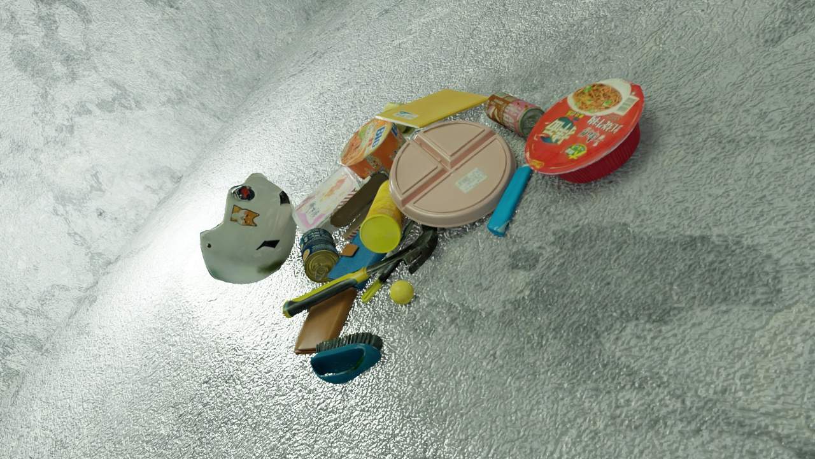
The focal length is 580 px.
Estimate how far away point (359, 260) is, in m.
1.121
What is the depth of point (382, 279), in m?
1.056
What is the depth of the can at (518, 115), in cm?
108.9
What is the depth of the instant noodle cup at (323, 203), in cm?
132.3
